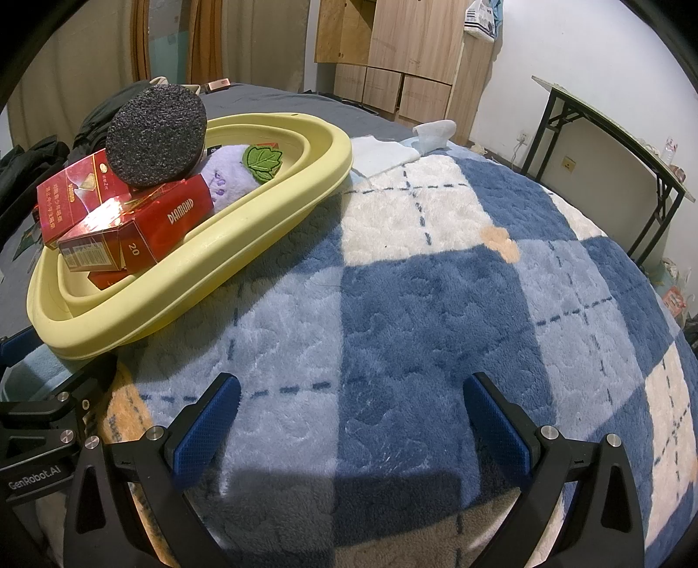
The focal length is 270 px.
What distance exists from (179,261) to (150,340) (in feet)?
0.179

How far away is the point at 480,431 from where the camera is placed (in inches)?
3.43

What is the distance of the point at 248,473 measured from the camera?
0.079 meters

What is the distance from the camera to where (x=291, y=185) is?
0.392ft

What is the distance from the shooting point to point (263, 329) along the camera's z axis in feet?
0.383

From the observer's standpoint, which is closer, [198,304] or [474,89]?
[198,304]

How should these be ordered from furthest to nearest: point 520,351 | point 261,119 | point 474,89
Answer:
point 474,89
point 261,119
point 520,351

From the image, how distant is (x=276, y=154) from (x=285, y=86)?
223.3 cm

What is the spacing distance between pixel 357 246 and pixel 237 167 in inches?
3.36

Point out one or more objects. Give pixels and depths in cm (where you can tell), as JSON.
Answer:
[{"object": "blue checked blanket", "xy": [436, 284], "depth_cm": 13.4}, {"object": "folding desk", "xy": [611, 131]}, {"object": "plaid blanket", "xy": [436, 306], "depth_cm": 12.7}]

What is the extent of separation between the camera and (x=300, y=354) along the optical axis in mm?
111

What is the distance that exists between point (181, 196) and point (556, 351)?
0.656 ft

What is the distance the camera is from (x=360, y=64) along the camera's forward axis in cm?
147.5

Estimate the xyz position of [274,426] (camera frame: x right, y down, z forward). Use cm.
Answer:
(-3.0, 5.0, 9.2)

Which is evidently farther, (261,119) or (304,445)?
(261,119)

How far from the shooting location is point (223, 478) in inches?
2.99

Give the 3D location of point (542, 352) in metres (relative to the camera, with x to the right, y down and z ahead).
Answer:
(0.094, 0.028, 0.108)

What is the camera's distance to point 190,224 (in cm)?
10.9
